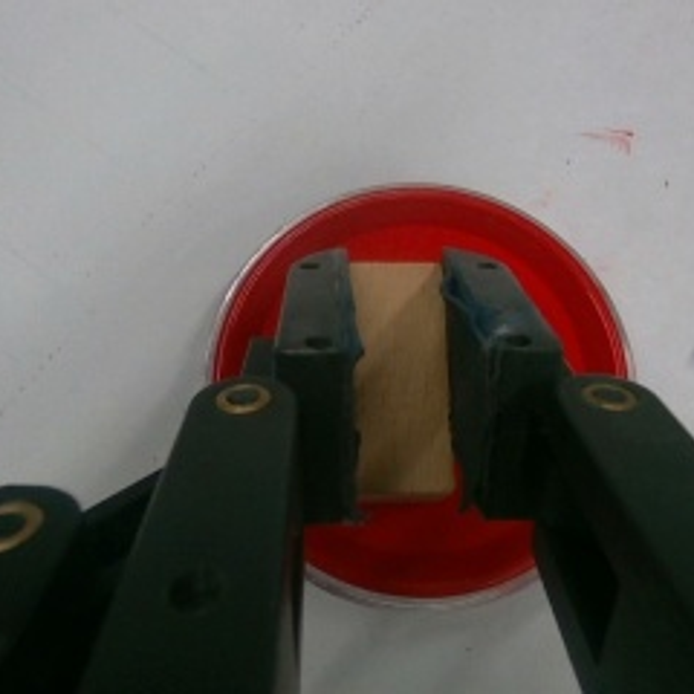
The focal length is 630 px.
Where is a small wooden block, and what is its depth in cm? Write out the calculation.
Location: (406, 380)
Opposite edges: (395, 265), (407, 499)
Size in pixels = √((407 - 395)² + (499 - 265)²) = 234 px
Real size ≈ 3.4 cm
Distance from the camera = focal length · real size / size in pixels = 630 · 3.4 / 234 = 9.2 cm
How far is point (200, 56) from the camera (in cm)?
14.7
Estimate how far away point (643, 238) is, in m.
0.137
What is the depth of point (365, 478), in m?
0.085
